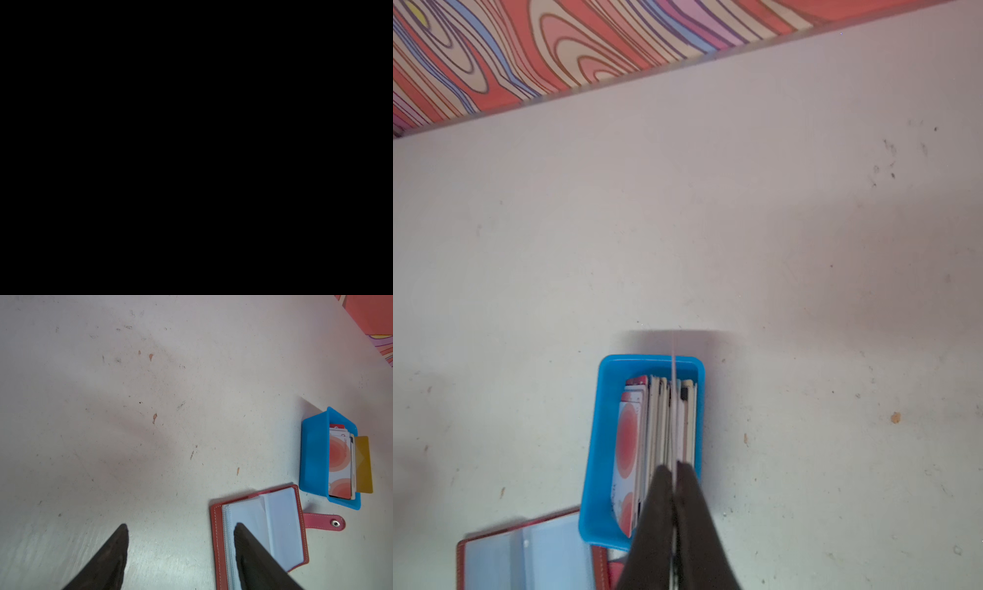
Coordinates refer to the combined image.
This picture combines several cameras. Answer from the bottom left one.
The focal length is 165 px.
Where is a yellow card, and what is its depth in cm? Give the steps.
Position in the image: (364, 463)
Edges: (363, 435), (364, 492)
Size in pixels = sqrt((364 - 363)**2 + (492 - 435)**2) = 57 px
Physical size ~ 8.3 cm
Distance from the camera = focal length * physical size / size in pixels = 165 * 8.3 / 57 = 24.0 cm
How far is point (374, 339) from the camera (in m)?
0.502
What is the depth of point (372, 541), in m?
0.338
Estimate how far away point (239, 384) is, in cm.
23.1
